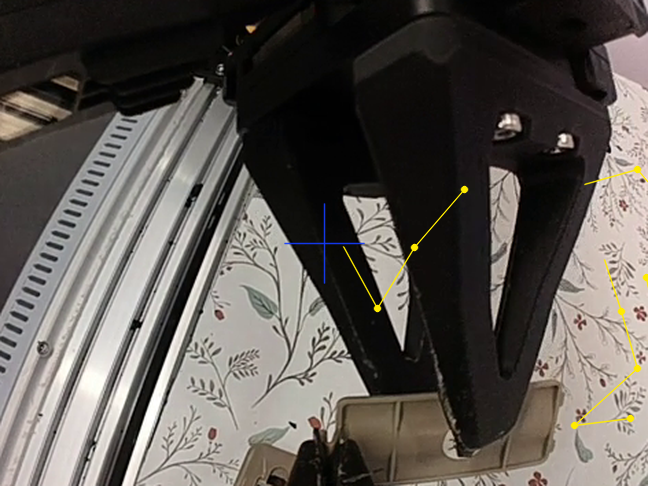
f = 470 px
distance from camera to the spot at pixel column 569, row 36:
8.3 centimetres
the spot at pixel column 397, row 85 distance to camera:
7.0 centimetres
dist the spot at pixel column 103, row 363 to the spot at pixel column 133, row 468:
7.9 centimetres
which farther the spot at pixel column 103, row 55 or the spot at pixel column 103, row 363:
The spot at pixel column 103, row 363
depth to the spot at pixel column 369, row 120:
7.6 centimetres
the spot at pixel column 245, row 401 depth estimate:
30.8 centimetres
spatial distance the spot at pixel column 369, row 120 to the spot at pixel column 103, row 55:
4.3 centimetres
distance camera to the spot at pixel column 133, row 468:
27.6 centimetres
